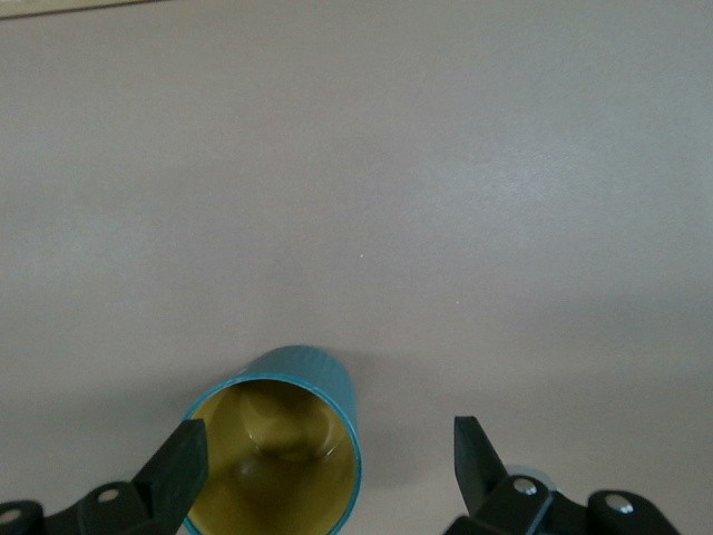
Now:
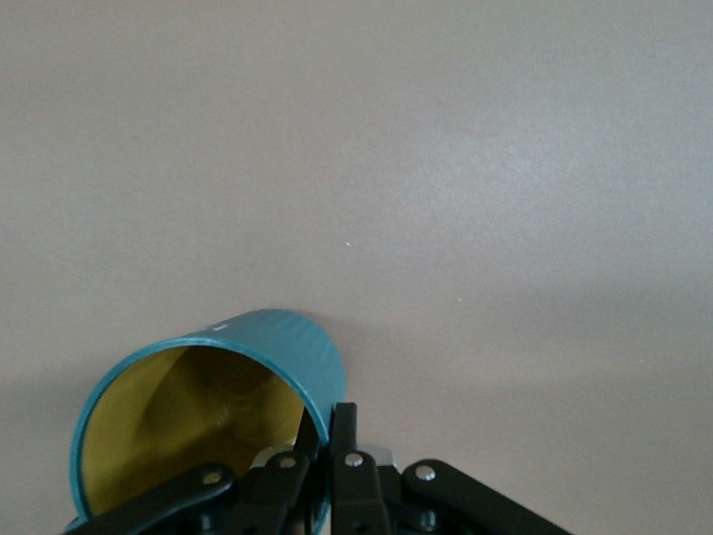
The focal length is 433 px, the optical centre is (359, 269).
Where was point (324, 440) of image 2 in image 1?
on the gripper
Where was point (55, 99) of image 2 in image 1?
[122, 141]
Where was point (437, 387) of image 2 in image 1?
[438, 377]
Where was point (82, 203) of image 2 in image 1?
[144, 224]
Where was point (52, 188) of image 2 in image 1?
[120, 213]
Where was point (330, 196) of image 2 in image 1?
[346, 216]
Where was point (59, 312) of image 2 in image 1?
[125, 314]
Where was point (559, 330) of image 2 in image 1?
[546, 329]
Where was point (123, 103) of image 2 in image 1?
[176, 142]
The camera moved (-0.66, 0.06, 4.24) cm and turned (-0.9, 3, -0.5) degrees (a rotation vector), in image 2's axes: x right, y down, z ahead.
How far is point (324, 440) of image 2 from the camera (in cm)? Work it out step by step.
In image 1: it moves with the camera, so can't triangulate
Depth by eye ≈ 13.3 cm
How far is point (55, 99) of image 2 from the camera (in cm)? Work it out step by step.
In image 1: (122, 141)
Lens distortion: small
Corrected for the turn = (122, 141) rotated by (0.9, -3, 0.5) degrees = (92, 127)
Shift in x = 92 − 55 = 37 px
Pixels from centre = 92 − 359 = -267 px
Depth = (focal length × move right − pixels from centre × move ahead) / shift = (433 × (-0.66) − (-267) × 4.24) / 37 = (-285.78 − (-1132.08)) / 37 = 846.3 / 37 = 22.9 cm
